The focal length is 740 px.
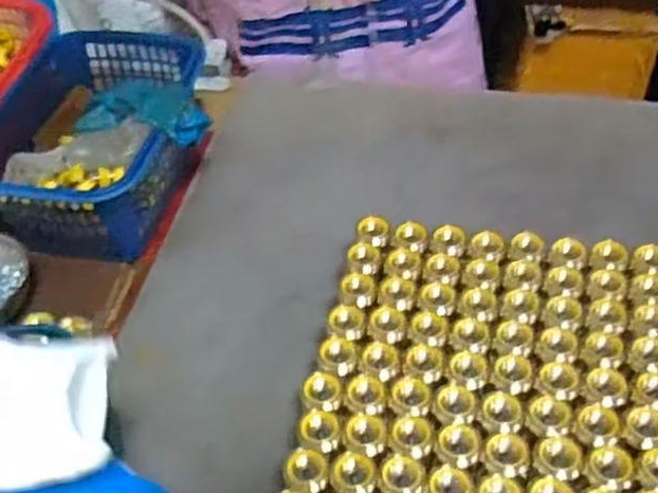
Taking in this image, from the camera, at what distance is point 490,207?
802 millimetres

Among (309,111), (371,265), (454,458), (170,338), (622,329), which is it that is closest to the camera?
(454,458)

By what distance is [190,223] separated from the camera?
79.3 centimetres

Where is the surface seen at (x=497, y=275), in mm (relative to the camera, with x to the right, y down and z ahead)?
(135, 24, 595)

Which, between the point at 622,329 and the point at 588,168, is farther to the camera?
the point at 588,168

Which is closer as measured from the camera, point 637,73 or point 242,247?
point 242,247

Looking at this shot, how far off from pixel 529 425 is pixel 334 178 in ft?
1.298

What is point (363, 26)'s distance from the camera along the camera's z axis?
0.865m

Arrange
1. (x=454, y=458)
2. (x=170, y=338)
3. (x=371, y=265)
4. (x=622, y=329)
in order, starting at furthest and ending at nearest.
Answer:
(x=170, y=338), (x=371, y=265), (x=622, y=329), (x=454, y=458)

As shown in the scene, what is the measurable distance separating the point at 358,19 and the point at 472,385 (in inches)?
19.42

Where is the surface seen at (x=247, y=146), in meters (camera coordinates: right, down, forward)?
(-0.090, -0.108, 0.818)

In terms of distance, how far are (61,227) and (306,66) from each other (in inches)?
14.87

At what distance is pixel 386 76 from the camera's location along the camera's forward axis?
0.870 m

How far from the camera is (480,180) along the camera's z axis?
809 mm

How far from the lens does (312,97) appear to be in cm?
85.1

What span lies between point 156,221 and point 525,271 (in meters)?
0.352

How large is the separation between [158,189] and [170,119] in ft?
0.225

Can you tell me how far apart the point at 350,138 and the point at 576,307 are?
355mm

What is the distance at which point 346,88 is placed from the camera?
0.862m

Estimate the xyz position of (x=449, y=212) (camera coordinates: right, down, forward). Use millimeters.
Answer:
(130, -36, 812)

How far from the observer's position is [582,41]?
134.6cm

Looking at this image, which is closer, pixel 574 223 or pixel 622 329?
pixel 622 329

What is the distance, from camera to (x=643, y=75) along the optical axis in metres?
1.353
